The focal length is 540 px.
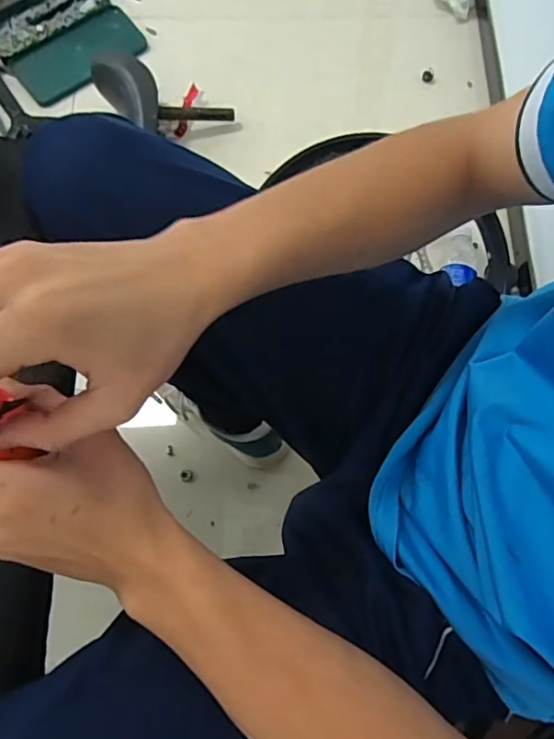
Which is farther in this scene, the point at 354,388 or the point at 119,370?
the point at 354,388

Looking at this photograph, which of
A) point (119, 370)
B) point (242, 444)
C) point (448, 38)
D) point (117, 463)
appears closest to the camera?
point (119, 370)

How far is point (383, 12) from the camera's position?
3.711 ft

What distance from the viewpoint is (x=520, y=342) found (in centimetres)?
39.4

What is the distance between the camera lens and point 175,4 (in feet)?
3.856

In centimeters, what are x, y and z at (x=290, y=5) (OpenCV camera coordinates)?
(4.0, -72.8, 117.8)

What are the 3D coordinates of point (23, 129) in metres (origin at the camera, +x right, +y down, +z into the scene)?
(-0.429, -0.401, 1.012)

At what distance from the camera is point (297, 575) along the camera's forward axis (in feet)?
1.258

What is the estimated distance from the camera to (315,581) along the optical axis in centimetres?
37.5

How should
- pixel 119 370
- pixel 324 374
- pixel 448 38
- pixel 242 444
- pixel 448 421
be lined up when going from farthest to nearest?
pixel 448 38
pixel 242 444
pixel 324 374
pixel 448 421
pixel 119 370

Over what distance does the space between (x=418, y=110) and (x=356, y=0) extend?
287 mm

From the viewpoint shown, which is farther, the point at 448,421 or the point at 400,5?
the point at 400,5

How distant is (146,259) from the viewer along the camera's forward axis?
0.258 m

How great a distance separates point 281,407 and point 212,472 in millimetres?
382

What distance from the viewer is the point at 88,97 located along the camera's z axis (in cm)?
108.8

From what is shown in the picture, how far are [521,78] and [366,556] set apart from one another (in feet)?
3.253

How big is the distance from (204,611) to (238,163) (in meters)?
0.945

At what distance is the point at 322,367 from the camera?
437 millimetres

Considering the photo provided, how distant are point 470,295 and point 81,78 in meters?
0.969

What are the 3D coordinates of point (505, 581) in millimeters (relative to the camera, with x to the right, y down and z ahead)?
(152, 142, 328)

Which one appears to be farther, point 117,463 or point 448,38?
point 448,38

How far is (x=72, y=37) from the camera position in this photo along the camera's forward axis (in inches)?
44.45

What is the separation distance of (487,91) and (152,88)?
609 mm
